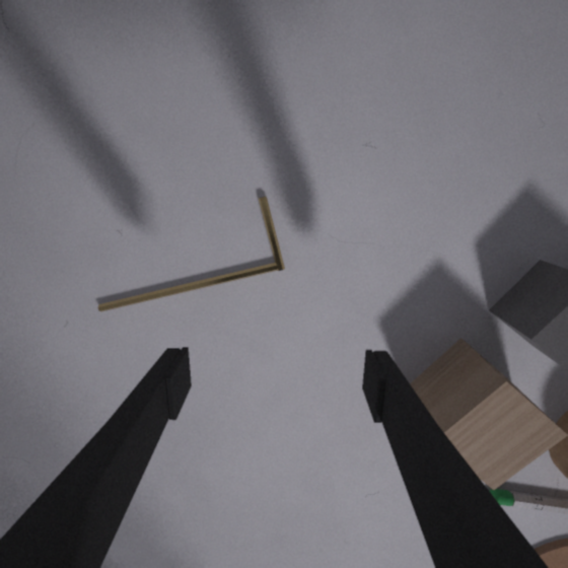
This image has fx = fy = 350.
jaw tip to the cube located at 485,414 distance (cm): 8.1
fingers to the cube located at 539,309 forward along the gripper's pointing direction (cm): 2.1
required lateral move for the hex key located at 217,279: left
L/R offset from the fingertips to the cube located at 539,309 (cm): 9.9 right
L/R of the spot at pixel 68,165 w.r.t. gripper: left
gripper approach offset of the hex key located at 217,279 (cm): 4.1
